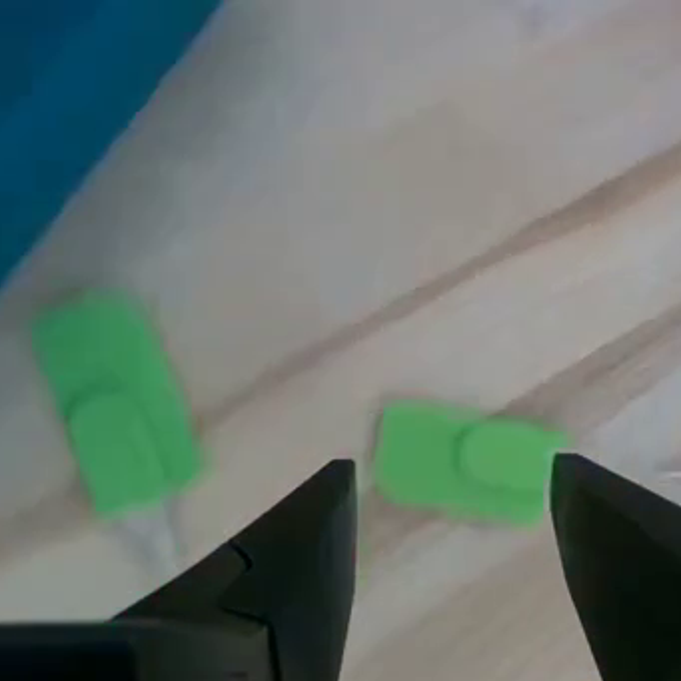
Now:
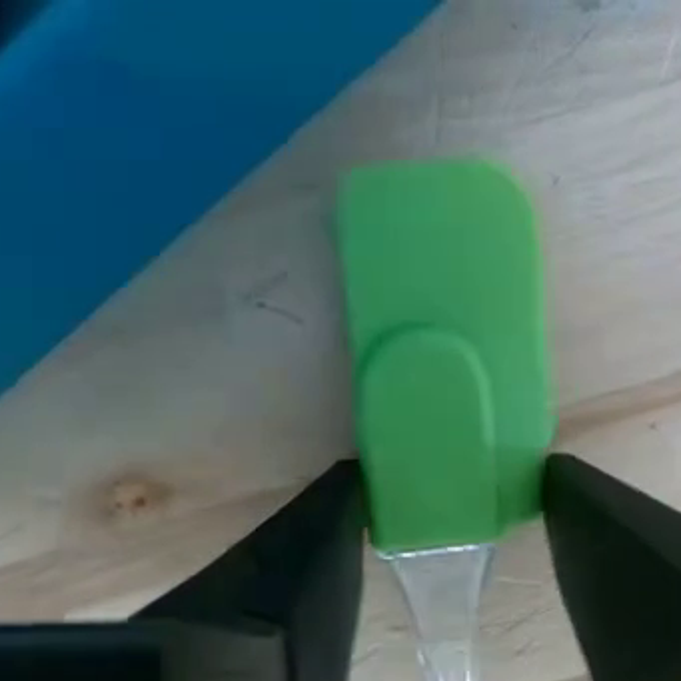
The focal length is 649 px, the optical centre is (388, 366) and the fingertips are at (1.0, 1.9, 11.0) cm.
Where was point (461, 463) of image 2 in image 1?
[135, 463]
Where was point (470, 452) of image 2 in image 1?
[139, 457]
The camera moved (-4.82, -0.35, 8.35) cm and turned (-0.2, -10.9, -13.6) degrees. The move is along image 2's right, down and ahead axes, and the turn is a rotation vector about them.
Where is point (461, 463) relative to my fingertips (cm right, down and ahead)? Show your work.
In image 1: (135, 463)
Lens distortion: small
With the camera's turn undone = (135, 463) rotated by (0.2, 10.9, 13.6) degrees = (254, 411)
Parallax in x = 254 - 461 = -207 px
Pixels from centre = 254 - 388 = -134 px
Depth = (focal length * move right - pixels from centre * move ahead) / parallax = (649 * (-4.82) - (-134) * 8.35) / (-207) = (-3128.18 - (-1118.9)) / (-207) = -2009.28 / (-207) = 9.7 cm
Right of the camera = (x - centre x) * depth / focal length = (461 - 388) * 9.7 / 649 = 1.1 cm
Down from the camera = (y - centre y) * depth / focal length = (463 - 366) * 9.7 / 649 = 1.4 cm
From the fingertips = (right, down, depth) - fingertips = (1.1, 1.4, 9.7) - (1.0, 1.9, 11.0) = (0.1, -0.5, -1.3) cm
If I closed now, would that point be between the fingertips? yes
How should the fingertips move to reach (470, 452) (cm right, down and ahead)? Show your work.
In image 1: (139, 457)
Lens distortion: small
With the camera's turn undone = (139, 457) rotated by (0.2, 10.9, 13.6) degrees = (258, 406)
Parallax in x = 258 - 470 = -212 px
Pixels from centre = 258 - 388 = -130 px
Depth = (focal length * move right - pixels from centre * move ahead) / parallax = (649 * (-4.82) - (-130) * 8.35) / (-212) = (-3128.18 - (-1085.5)) / (-212) = -2042.68 / (-212) = 9.6 cm
Right of the camera = (x - centre x) * depth / focal length = (470 - 388) * 9.6 / 649 = 1.2 cm
Down from the camera = (y - centre y) * depth / focal length = (452 - 366) * 9.6 / 649 = 1.3 cm
From the fingertips = (right, down, depth) - fingertips = (1.2, 1.3, 9.6) - (1.0, 1.9, 11.0) = (0.2, -0.6, -1.4) cm
If I closed now, would that point be between the fingertips? maybe
